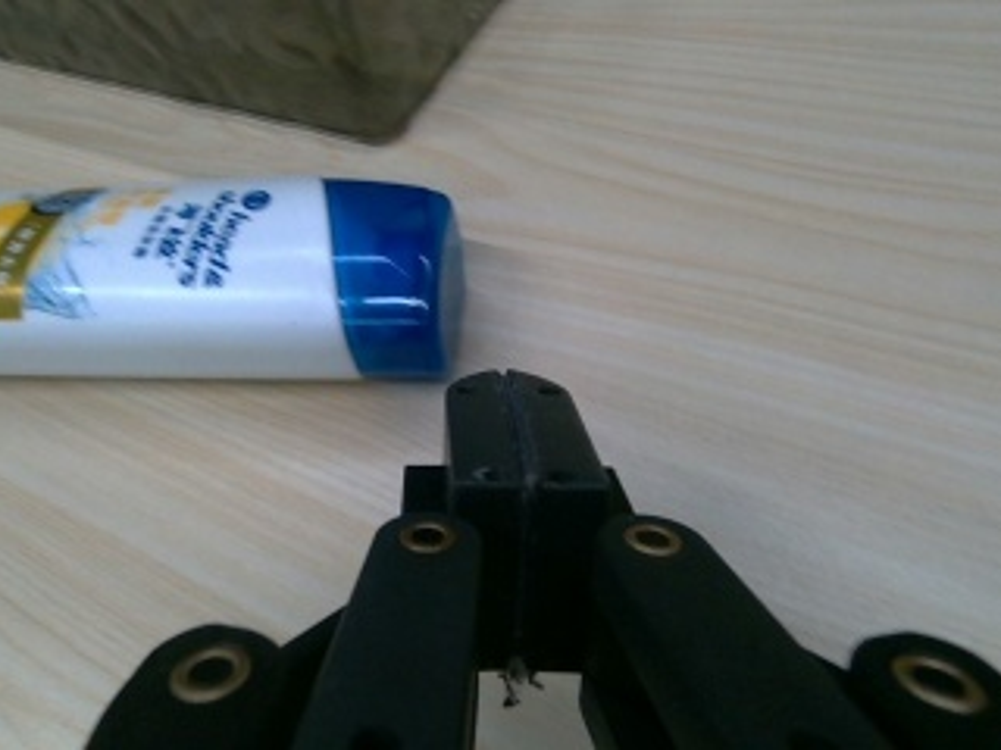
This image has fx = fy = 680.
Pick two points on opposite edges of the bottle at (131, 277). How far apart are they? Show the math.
Actual size ≈ 4.7 cm
Endpoints: (131, 192), (131, 376)
Size in the image = 376 - 192 = 184 px
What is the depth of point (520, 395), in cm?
9.5
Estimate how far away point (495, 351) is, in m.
0.17
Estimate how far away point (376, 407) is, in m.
0.17
